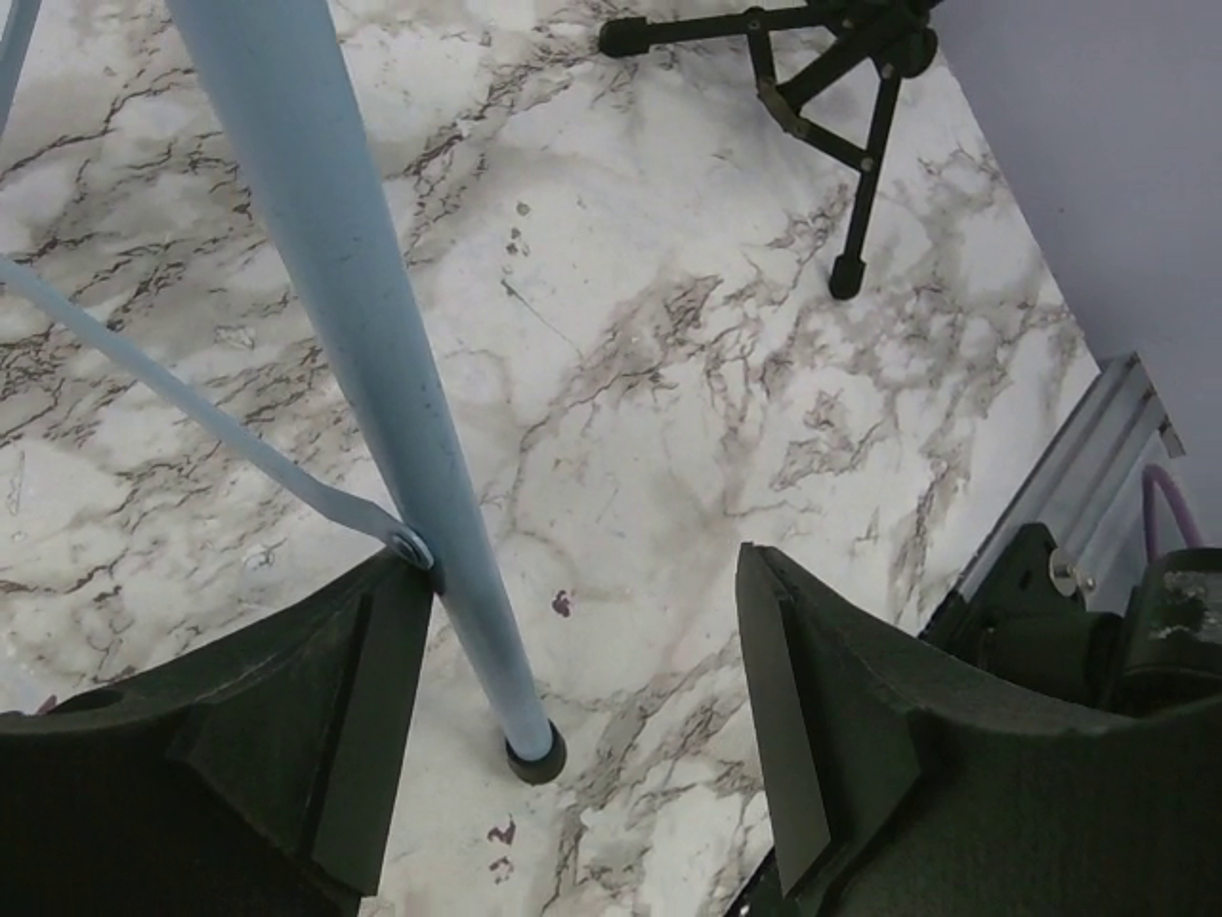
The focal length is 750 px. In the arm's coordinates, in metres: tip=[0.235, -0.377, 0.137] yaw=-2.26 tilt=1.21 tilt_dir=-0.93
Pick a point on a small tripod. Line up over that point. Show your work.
Small tripod: at (888, 33)
Where the gripper would land: (402, 604)
Offset right in the image ≈ 0.162 m
Offset up in the image ≈ 0.241 m
Image right, in the arm's axes = (cos(yaw), sin(yaw)) = (cos(-2.26), sin(-2.26)) = (-0.636, -0.772)
Image up, in the arm's axes = (-sin(yaw), cos(yaw)) = (0.772, -0.636)
Move = offset right × image right + offset up × image up = 0.162 × (-0.636, -0.772) + 0.241 × (0.772, -0.636) = (0.083, -0.278) m
New position = tip + move = (0.235, -0.377) + (0.083, -0.278) = (0.318, -0.655) m
Distance to move = √(0.083² + (-0.278)²) = 0.290 m
Already lined up (within 0.02 m)? 0.290 ≥ 0.02, so no
